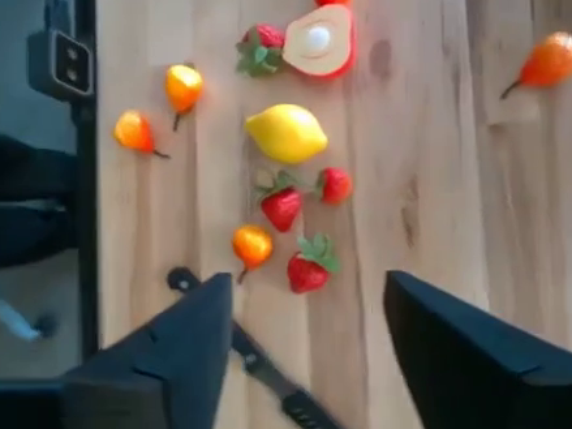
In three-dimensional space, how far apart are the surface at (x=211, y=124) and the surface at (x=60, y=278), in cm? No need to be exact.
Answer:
Close to 113 centimeters.
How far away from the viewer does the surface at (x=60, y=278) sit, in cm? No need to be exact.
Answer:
Around 126 centimeters.
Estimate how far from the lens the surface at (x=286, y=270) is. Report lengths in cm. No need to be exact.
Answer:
34 centimeters from the camera.
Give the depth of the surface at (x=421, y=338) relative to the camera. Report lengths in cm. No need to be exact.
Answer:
Maybe 9 centimeters.
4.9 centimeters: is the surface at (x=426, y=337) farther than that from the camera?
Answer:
yes
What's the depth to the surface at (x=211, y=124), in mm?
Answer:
355 millimeters, roughly.
